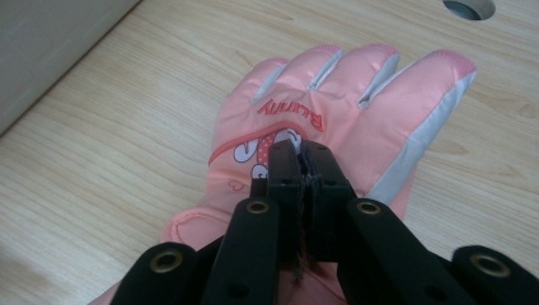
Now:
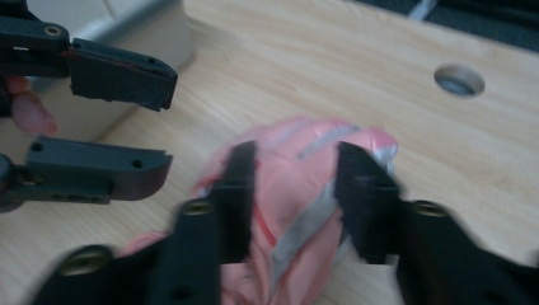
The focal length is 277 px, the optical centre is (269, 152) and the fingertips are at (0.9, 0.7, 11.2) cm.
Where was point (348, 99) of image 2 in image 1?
[354, 29]
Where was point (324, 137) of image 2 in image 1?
[384, 71]
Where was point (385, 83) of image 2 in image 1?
[392, 9]
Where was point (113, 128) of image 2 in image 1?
[62, 79]
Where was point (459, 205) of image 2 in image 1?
[486, 136]
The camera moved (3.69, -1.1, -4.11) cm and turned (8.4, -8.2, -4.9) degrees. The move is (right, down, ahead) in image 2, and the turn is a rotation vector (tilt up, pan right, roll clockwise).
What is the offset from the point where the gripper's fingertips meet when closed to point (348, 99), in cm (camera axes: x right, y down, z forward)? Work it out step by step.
Match in image 1: (354, 29)
Lens distortion: small
Corrected for the turn = (354, 29) rotated by (-8.4, 8.2, 4.9) degrees = (403, 79)
Disparity in x = 403 - 348 = 55 px
Pixels from centre = 403 - 269 = 134 px
Depth = (focal length * move right - pixels from centre * move ahead) / disparity = (277 * 3.69 - 134 * (-4.11)) / 55 = (1022.13 - (-550.74)) / 55 = 1572.87 / 55 = 28.6 cm
Right of the camera = (x - centre x) * depth / focal length = (348 - 269) * 28.6 / 277 = 8.2 cm
Down from the camera = (y - centre y) * depth / focal length = (99 - 152) * 28.6 / 277 = -5.5 cm
Offset = (right, down, depth) - fingertips = (8.2, -5.5, 28.6) - (0.9, 0.7, 11.2) = (7.3, -6.2, 17.4) cm
Would the fingertips close on that exact spot? no
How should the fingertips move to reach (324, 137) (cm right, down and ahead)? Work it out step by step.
Match in image 1: (384, 71)
Lens distortion: small
Corrected for the turn = (384, 71) rotated by (-8.4, 8.2, 4.9) degrees = (435, 121)
Disparity in x = 435 - 324 = 111 px
Pixels from centre = 435 - 269 = 166 px
Depth = (focal length * move right - pixels from centre * move ahead) / disparity = (277 * 3.69 - 166 * (-4.11)) / 111 = (1022.13 - (-682.26)) / 111 = 1704.39 / 111 = 15.4 cm
Right of the camera = (x - centre x) * depth / focal length = (324 - 269) * 15.4 / 277 = 3.1 cm
Down from the camera = (y - centre y) * depth / focal length = (137 - 152) * 15.4 / 277 = -0.8 cm
Offset = (right, down, depth) - fingertips = (3.1, -0.8, 15.4) - (0.9, 0.7, 11.2) = (2.2, -1.5, 4.2) cm
Would the fingertips close on that exact spot? no
